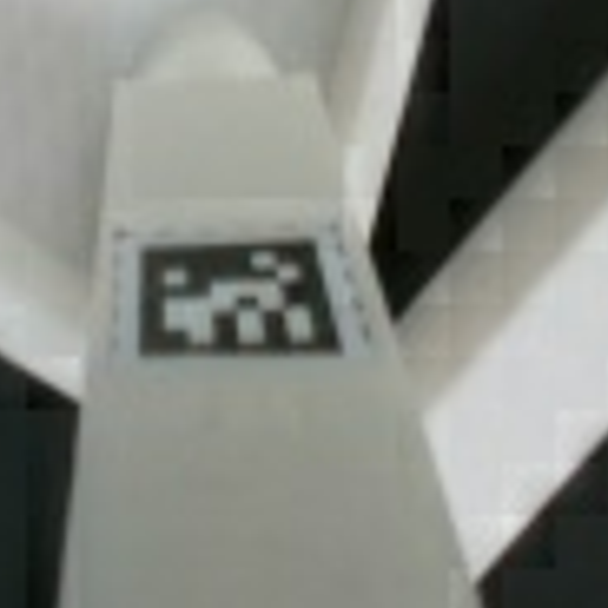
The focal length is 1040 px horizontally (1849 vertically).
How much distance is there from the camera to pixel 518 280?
0.19 meters

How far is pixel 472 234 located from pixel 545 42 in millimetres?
25

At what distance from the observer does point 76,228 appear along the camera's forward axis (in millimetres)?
199

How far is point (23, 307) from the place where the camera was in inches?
7.58

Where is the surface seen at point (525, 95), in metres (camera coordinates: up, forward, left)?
(0.023, 0.211, -0.043)

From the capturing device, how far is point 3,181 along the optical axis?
7.66 inches

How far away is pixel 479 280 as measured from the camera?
0.657ft

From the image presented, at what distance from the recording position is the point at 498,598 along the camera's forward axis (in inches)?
8.87

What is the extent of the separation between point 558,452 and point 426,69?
0.162 feet

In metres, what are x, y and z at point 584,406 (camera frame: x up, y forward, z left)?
(-0.010, 0.188, -0.049)

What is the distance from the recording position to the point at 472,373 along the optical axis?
0.608ft

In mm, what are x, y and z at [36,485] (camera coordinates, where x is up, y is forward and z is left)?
(-21, 206, 54)

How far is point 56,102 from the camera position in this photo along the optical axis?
0.638 feet

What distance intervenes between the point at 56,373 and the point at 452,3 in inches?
3.40

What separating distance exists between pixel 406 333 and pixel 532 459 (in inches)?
1.22

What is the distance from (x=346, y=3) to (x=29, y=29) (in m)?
0.06

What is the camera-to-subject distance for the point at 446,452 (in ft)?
0.61
